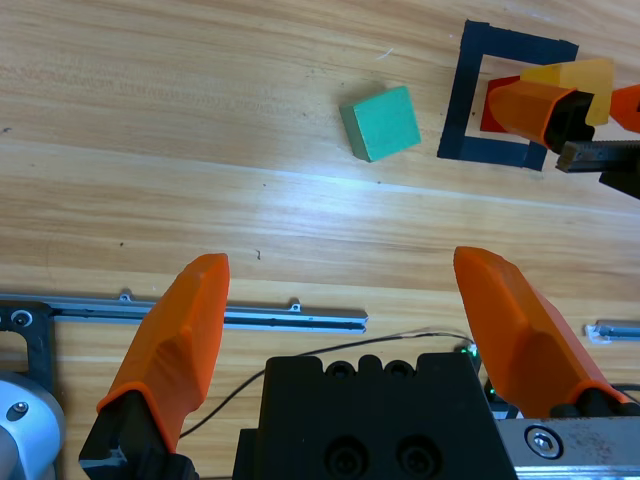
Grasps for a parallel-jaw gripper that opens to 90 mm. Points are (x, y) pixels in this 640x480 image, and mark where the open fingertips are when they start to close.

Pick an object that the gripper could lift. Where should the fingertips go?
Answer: [[325, 145], [424, 110]]

